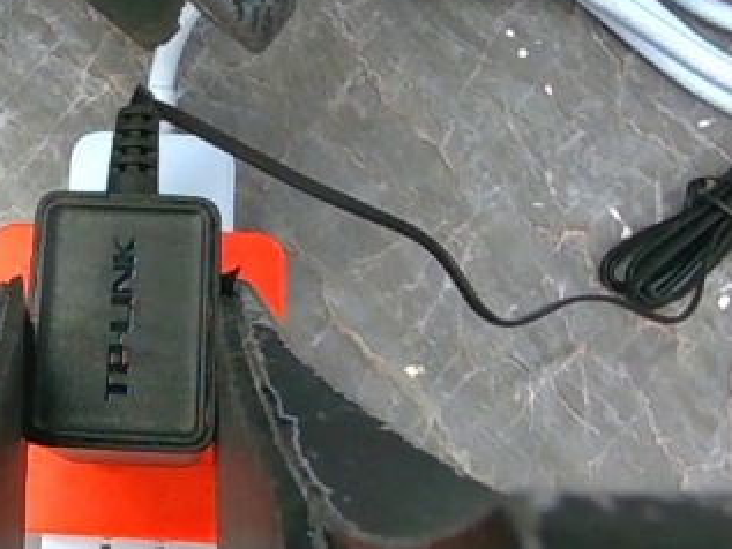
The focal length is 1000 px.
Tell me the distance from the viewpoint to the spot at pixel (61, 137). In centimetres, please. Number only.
28.2
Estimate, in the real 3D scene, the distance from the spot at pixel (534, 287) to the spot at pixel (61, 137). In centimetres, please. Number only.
14.2
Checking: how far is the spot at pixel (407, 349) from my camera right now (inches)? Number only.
11.3
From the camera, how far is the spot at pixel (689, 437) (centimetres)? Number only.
29.6
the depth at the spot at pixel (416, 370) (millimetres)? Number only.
286
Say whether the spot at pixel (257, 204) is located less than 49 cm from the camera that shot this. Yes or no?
yes
